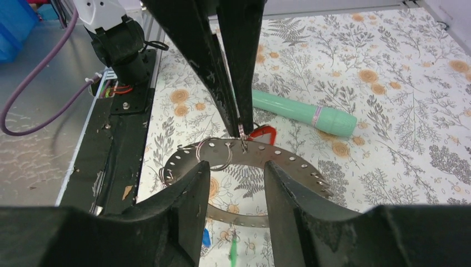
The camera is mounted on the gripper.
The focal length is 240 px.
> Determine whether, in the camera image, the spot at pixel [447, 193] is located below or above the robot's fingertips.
Below.
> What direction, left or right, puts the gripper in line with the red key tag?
Right.
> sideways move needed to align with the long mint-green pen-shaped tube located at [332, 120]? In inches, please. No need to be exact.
Right by 6 inches.
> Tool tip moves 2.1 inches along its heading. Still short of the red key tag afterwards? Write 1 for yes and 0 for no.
0
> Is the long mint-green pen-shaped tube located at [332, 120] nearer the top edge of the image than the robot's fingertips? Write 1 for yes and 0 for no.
1.
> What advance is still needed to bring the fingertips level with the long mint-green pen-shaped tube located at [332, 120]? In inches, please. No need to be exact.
8 inches.
